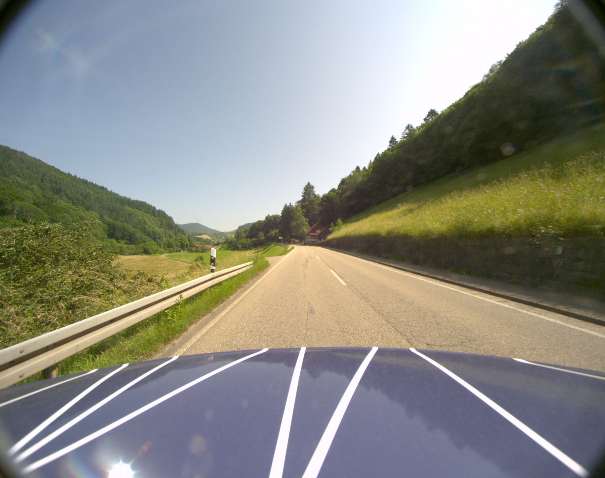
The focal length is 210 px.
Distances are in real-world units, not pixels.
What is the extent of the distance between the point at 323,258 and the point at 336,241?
86.8 feet

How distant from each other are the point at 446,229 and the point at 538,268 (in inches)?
181

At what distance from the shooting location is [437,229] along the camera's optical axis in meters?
11.4

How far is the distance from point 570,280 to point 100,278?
40.6 ft

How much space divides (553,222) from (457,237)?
3.61m

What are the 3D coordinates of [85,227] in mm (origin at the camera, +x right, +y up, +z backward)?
(-6619, 431, -6437)

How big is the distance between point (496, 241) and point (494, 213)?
151 centimetres

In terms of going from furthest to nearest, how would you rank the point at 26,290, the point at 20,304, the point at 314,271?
1. the point at 314,271
2. the point at 26,290
3. the point at 20,304

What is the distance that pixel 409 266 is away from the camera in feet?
41.1

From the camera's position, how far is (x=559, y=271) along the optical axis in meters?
5.69

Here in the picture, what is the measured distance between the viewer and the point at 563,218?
19.0ft

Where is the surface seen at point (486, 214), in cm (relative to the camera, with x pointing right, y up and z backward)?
(755, 111, -875)

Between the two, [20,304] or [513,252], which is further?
[513,252]

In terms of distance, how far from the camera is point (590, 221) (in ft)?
17.3

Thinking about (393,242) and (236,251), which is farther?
(236,251)

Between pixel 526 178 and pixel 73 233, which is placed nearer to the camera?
pixel 73 233

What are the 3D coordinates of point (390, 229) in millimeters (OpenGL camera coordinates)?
(7061, 1010, -17367)

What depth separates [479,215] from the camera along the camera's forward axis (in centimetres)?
924

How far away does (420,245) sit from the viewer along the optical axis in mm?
12668

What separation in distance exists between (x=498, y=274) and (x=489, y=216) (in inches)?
96.3

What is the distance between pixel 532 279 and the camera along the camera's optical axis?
20.6 feet

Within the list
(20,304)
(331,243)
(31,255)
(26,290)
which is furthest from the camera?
(331,243)

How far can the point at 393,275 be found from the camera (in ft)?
33.0
